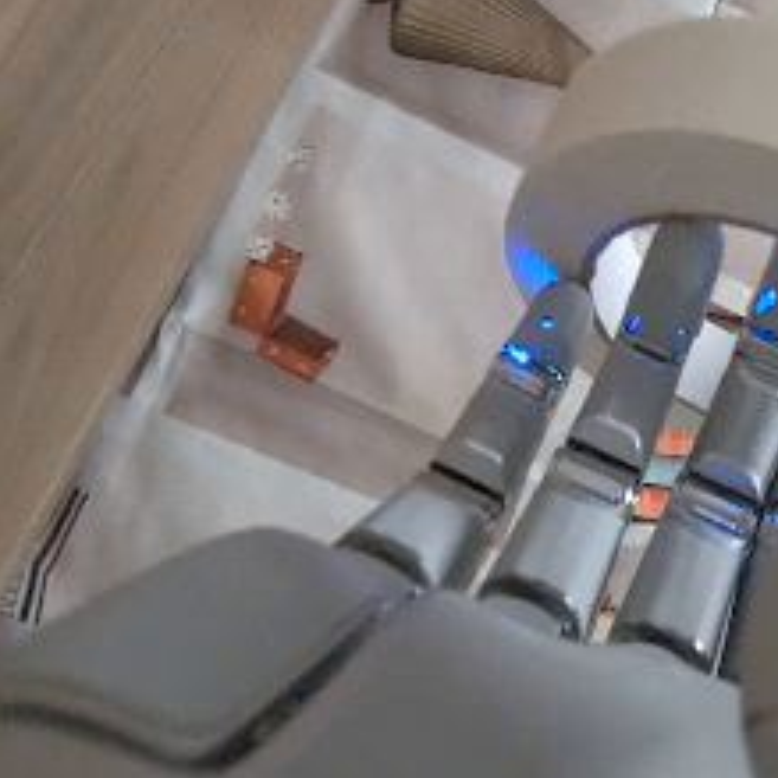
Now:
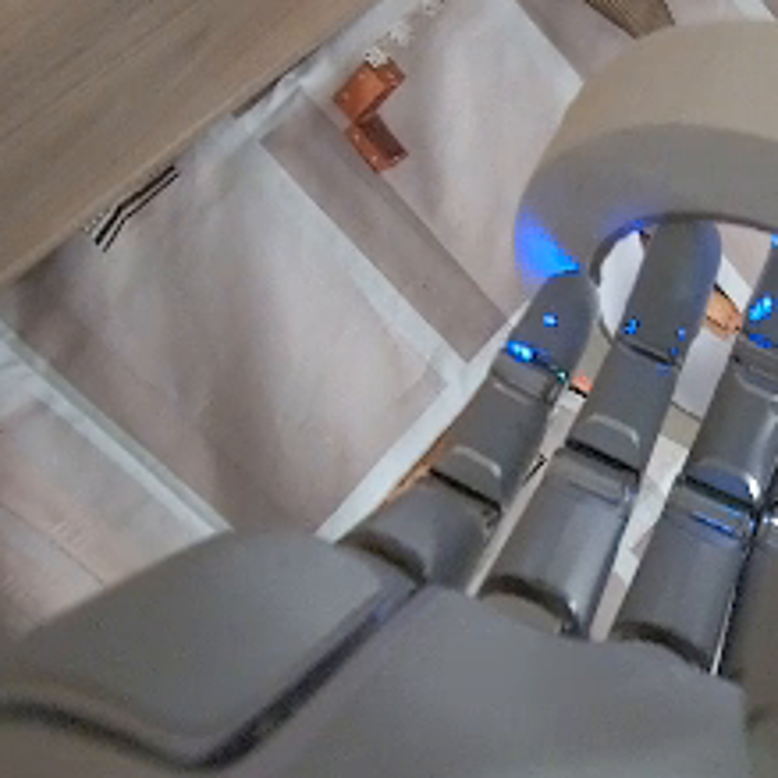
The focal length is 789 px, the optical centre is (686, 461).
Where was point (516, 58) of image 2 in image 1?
[421, 171]
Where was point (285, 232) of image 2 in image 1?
[235, 501]
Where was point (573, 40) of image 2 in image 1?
[478, 119]
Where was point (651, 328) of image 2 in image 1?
moved
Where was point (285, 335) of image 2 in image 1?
hidden
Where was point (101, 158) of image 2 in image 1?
out of view
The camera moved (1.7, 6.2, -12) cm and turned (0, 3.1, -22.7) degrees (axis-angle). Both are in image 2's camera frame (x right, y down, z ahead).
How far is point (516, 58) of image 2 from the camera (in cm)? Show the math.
Match in image 1: (421, 171)
Lens distortion: small, but non-square pixels can throw off triangulation
Estimated depth ~ 56.2 cm
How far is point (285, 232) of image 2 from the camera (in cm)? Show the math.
Match in image 1: (235, 501)
Lens distortion: small, but non-square pixels can throw off triangulation
Estimated depth ~ 52.1 cm
